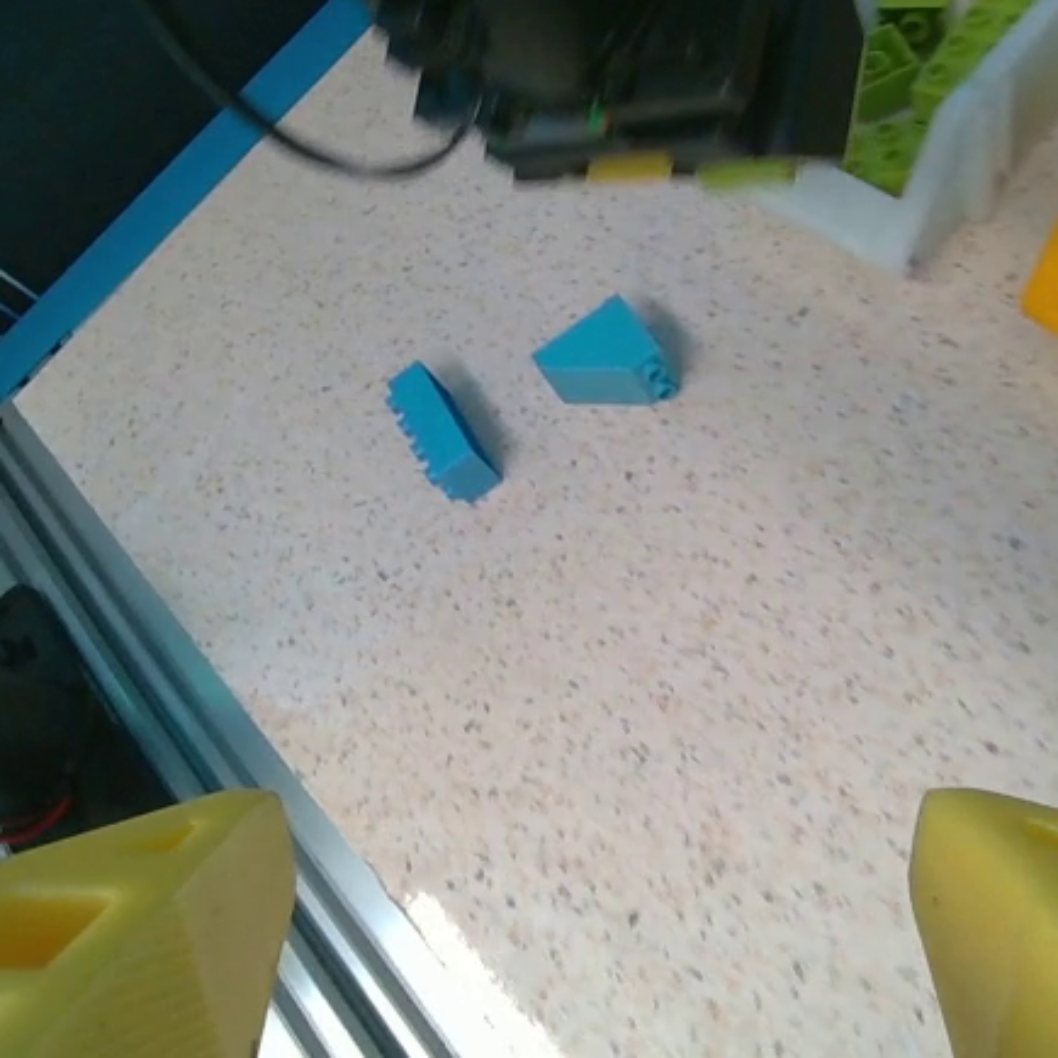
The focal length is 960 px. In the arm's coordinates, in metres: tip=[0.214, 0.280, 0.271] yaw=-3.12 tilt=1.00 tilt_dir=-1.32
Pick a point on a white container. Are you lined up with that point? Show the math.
White container: at (995, 108)
Where the gripper would land if lowered vertically: (865, 951)
Gap right in the picture ≈ 0.094 m
Gap up in the picture ≈ 0.273 m
Picture right, in the arm's axes = (cos(yaw), sin(yaw)) = (cos(-3.12), sin(-3.12)) = (-1.000, -0.022)
Picture up, in the arm's axes = (-sin(yaw), cos(yaw)) = (0.022, -1.000)
Move = gap right × picture right + gap up × picture up = 0.094 × (-1.000, -0.022) + 0.273 × (0.022, -1.000) = (-0.088, -0.275) m
Goal = tip + move = (0.214, 0.280) + (-0.088, -0.275) = (0.126, 0.005) m
Distance to move = √((-0.088)² + (-0.275)²) = 0.289 m
Lined up (within 0.02 m)? 0.289 ≥ 0.02, so no
